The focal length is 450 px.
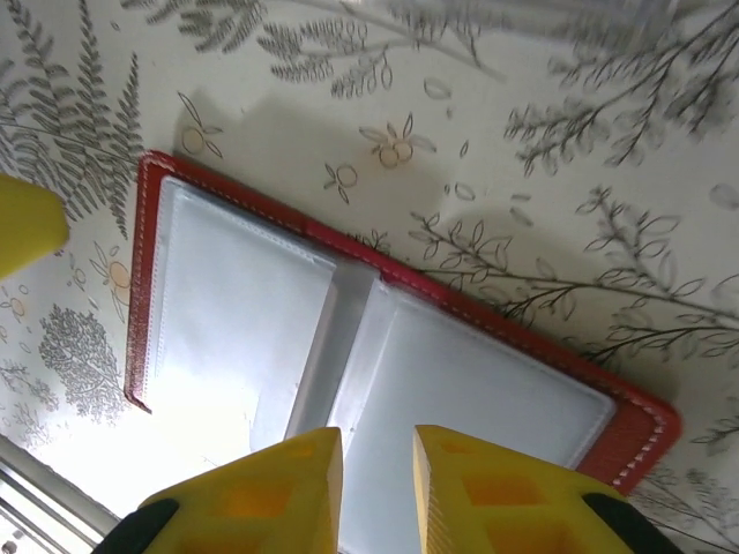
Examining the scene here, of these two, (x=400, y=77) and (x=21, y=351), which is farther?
(x=21, y=351)

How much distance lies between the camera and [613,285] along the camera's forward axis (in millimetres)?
98

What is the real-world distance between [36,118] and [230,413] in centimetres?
12.7

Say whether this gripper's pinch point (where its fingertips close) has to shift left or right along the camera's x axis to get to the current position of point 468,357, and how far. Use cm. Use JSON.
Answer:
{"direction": "right", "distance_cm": 2.2}

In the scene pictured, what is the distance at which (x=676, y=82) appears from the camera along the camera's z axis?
0.271 feet

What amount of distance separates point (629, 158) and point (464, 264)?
0.041m

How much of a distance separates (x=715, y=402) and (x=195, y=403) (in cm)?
15.1

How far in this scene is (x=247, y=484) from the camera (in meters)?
0.070

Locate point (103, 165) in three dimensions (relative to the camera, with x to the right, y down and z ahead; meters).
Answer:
(-0.093, -0.038, 0.154)

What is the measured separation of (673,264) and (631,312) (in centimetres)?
1.3

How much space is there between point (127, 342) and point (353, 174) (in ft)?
0.370

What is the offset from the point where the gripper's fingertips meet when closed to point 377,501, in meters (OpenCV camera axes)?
(0.000, 0.032, 0.042)

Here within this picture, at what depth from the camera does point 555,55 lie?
0.089 m

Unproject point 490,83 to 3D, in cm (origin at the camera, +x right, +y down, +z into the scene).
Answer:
(2.5, -4.1, 9.6)

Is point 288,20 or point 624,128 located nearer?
point 624,128

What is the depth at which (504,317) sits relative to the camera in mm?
111

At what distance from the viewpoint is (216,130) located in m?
0.129

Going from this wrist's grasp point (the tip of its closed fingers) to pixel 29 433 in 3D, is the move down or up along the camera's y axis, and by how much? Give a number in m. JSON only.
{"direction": "down", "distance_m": 0.051}

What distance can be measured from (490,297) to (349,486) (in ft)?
0.246

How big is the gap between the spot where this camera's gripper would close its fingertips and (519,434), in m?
0.038

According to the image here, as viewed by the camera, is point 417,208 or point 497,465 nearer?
point 497,465

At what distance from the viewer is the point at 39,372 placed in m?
0.219

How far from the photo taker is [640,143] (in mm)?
88

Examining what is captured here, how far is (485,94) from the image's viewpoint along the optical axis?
0.317 ft

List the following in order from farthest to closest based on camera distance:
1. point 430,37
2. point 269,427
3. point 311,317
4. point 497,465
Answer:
point 269,427 → point 311,317 → point 430,37 → point 497,465

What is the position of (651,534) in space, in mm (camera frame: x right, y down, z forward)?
(34, 31, 54)

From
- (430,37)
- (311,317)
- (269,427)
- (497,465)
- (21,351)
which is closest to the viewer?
(497,465)
